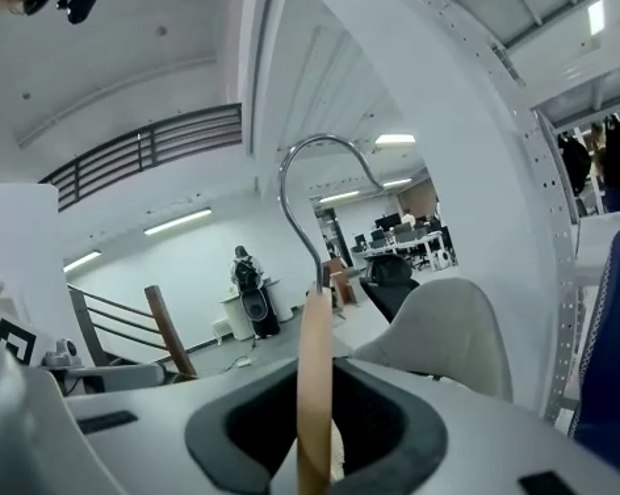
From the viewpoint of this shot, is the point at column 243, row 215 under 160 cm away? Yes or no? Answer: No.
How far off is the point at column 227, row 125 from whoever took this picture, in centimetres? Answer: Approx. 281.2 cm.
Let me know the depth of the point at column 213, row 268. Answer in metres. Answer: Approx. 3.582 m.
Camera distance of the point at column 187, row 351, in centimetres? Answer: Approx. 316.9 cm.
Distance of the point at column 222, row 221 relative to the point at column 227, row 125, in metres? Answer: Approx. 1.745 m.
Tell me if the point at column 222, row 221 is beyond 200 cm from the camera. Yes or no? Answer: Yes.
